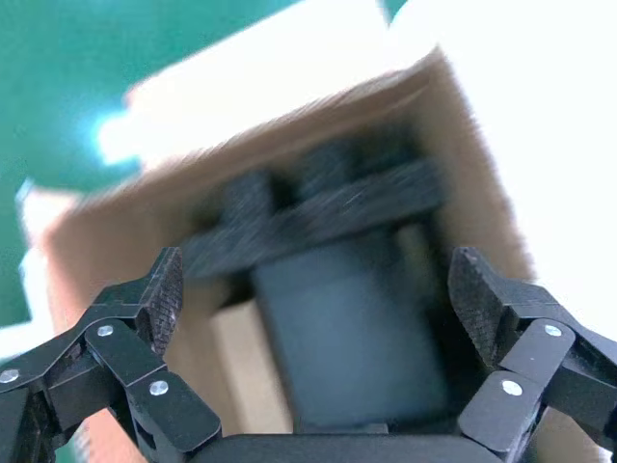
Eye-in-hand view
Question: is point x=615, y=271 further away than 900 mm from cam
[1] Yes
[2] No
Answer: [2]

Question: For this image, is point x=158, y=211 less than 300 mm away from the camera?
[1] No
[2] Yes
Answer: [1]

Question: Looking at this photo, what's the depth of point x=603, y=226?
[1] 363 mm
[2] 178 mm
[3] 738 mm
Answer: [1]

Question: what depth is point x=439, y=173 at
[1] 87 mm
[2] 229 mm
[3] 370 mm
[4] 141 mm
Answer: [3]

